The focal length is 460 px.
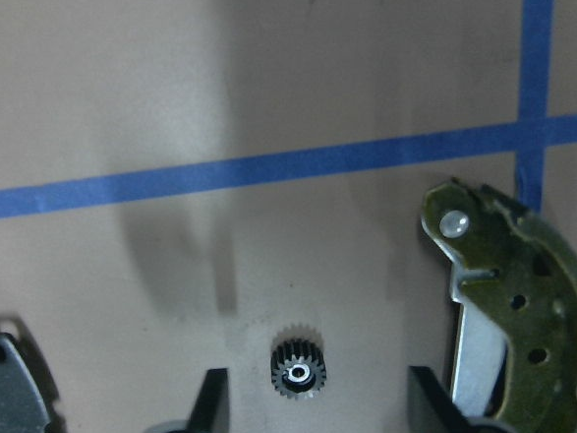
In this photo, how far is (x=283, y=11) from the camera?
142 millimetres

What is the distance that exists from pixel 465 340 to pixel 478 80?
0.09m

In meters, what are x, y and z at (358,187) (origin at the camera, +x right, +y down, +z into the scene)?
(0.025, -0.010, 0.162)

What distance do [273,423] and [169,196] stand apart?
109 mm

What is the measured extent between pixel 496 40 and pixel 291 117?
0.07 m

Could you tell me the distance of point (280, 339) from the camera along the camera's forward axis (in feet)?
0.59

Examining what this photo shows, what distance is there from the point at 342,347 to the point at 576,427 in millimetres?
89

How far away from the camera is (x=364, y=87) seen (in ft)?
0.49

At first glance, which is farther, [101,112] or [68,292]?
[68,292]

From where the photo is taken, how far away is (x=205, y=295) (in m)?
0.17

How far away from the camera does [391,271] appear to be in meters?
0.17

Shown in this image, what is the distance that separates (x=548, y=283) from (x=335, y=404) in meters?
0.10

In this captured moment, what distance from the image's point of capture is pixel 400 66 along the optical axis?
0.15 metres

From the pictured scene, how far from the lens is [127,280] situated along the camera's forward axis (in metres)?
0.17

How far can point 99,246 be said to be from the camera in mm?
163

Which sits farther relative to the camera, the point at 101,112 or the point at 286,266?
the point at 286,266

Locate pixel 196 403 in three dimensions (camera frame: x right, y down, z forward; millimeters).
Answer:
(-26, 53, 127)

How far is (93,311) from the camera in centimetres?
17.2

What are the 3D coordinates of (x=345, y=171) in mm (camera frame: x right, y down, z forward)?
(20, -16, 160)

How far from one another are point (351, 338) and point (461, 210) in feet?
0.23
